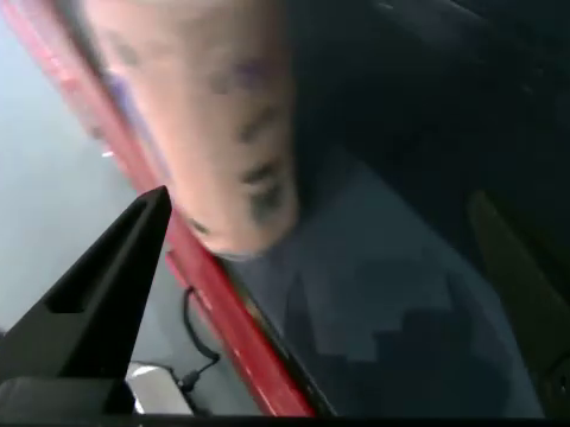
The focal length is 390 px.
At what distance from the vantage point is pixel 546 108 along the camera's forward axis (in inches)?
12.57

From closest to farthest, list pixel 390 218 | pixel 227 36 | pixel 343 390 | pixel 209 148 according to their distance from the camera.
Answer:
pixel 227 36
pixel 209 148
pixel 343 390
pixel 390 218

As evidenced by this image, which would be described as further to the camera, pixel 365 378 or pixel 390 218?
pixel 390 218

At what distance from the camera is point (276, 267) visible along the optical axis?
273mm

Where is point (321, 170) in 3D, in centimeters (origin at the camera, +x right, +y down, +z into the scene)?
(2.9, -3.5, 31.3)

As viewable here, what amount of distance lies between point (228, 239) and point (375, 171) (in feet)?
0.436

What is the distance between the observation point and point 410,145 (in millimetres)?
317

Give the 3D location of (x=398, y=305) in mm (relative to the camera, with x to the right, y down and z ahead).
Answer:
(74, 60, 253)

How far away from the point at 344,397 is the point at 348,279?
74 mm

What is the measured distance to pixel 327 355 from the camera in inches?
9.57

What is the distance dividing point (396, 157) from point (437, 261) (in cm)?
9.3

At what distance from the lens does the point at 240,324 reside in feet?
0.861

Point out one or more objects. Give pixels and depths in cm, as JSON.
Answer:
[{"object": "blurred pack", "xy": [206, 131], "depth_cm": 16.9}]

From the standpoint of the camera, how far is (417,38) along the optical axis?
15.10 inches

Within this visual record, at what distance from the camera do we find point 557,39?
0.290 meters

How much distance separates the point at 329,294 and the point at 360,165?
11.0cm

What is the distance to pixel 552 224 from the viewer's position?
0.273 m

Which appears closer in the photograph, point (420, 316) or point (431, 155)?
point (420, 316)
